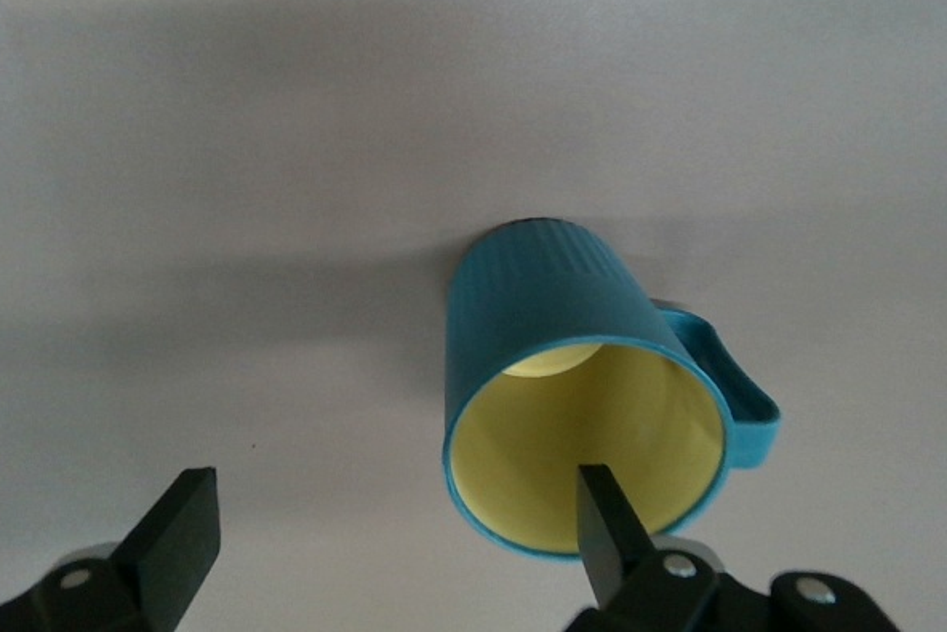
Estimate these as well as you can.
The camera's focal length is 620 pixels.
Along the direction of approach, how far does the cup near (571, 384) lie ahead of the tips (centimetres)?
Something like 9.3 cm.
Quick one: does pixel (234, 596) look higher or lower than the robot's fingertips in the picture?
In the picture, pixel (234, 596) appears lower than the robot's fingertips.
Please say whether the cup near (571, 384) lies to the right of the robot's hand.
Yes.
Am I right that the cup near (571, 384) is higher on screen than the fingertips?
Yes.
